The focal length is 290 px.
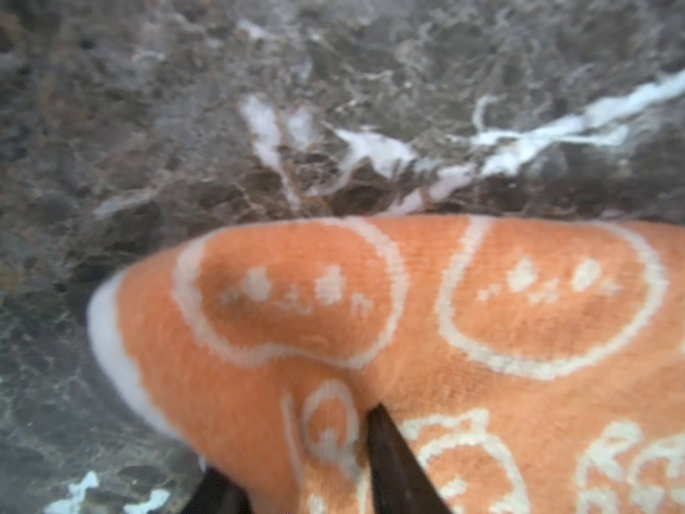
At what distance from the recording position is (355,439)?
0.078 metres

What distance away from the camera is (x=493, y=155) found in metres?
0.071

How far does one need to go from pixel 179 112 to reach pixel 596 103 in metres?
0.092

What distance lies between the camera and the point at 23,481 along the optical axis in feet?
0.280

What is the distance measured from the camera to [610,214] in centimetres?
8.0

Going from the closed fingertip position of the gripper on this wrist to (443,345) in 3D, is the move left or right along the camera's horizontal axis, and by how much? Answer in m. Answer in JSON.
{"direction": "right", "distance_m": 0.035}

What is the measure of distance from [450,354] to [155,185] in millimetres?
81

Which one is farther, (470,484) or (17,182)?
(470,484)

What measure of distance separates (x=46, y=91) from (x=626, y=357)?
149 millimetres

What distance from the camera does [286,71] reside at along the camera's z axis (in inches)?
2.35

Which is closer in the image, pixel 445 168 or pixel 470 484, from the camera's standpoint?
pixel 445 168

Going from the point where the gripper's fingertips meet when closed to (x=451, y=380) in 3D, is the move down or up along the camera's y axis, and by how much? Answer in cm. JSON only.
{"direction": "up", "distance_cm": 2.1}

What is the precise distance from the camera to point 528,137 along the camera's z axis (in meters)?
0.071

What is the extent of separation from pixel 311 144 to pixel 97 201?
0.170 feet

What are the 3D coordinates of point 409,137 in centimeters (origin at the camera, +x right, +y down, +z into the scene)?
(1.5, -2.5, 6.7)

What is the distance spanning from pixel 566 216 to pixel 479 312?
0.108 ft

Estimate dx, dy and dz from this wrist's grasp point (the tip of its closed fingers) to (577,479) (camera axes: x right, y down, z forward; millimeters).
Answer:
(86, 16, 8)

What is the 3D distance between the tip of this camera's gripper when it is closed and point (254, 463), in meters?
0.036

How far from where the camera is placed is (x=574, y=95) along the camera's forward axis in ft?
0.227

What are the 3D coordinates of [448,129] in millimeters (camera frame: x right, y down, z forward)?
(23, -27, 68)

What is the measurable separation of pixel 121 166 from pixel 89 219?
1.5cm

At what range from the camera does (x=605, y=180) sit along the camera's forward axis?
7.7 cm

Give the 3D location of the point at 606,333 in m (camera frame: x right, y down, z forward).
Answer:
(0.064, 0.017, 0.078)

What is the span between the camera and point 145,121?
0.192ft
